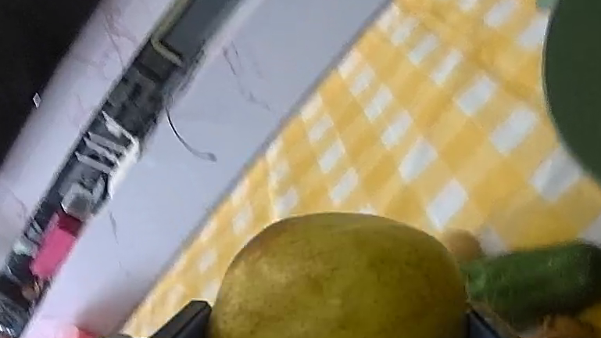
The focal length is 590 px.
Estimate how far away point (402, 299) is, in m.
0.11
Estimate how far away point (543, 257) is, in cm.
23.2
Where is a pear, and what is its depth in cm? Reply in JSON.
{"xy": [338, 335], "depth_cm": 10.9}
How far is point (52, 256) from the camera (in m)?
2.04
